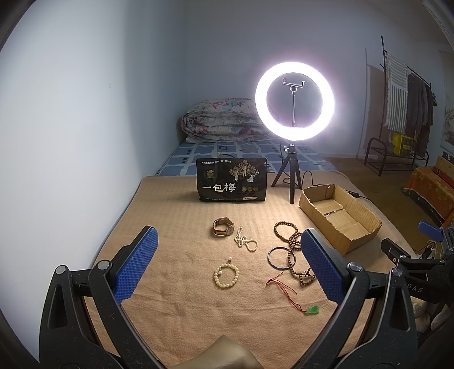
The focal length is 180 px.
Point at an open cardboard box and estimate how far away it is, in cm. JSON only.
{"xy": [339, 216], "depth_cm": 49.0}
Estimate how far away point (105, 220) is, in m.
0.44
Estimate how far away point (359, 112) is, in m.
1.65
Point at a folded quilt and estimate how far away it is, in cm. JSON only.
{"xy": [221, 119], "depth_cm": 125.7}
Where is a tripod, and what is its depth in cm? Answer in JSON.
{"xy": [294, 102], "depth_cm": 49.4}
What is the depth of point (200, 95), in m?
1.60
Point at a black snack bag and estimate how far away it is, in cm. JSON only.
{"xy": [231, 180], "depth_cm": 59.0}
